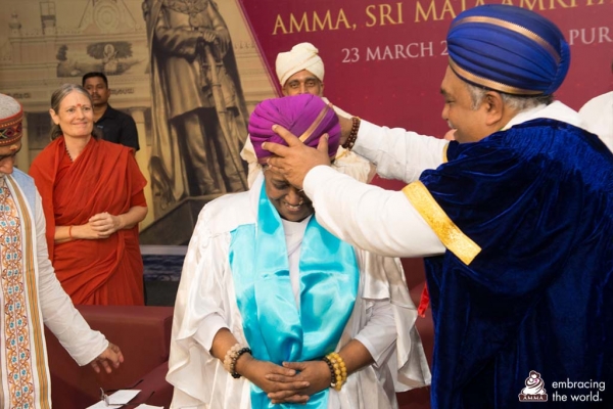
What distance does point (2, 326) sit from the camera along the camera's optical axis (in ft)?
7.91

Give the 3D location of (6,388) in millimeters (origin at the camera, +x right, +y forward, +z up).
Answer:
(-925, 2430, -566)

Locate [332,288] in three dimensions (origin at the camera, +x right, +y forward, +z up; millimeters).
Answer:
(70, 2109, -226)

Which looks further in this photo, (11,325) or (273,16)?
(273,16)

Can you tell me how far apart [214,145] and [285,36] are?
1.20 m

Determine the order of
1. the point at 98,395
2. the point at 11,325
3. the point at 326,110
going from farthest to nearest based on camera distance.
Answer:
the point at 98,395 → the point at 11,325 → the point at 326,110

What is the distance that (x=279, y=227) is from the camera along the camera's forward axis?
2.15 metres

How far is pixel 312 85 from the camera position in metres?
4.27

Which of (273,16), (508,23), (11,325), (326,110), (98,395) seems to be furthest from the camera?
(273,16)

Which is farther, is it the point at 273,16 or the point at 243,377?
the point at 273,16

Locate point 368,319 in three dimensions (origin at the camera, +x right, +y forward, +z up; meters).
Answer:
(0.18, 2.23, -0.33)

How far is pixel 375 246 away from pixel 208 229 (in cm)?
66

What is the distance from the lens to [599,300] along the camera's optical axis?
168cm

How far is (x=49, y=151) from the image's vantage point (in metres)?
4.41

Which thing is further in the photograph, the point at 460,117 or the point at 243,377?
the point at 243,377

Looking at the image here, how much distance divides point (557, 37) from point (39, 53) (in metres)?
6.47

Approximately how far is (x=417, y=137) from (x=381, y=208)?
0.75m

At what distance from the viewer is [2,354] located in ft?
7.95

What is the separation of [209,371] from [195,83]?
478 centimetres

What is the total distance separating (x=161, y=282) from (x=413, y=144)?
4.83 metres

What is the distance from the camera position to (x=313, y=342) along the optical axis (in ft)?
6.80

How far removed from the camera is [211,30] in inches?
261

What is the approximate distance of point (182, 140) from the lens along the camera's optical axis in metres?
6.88
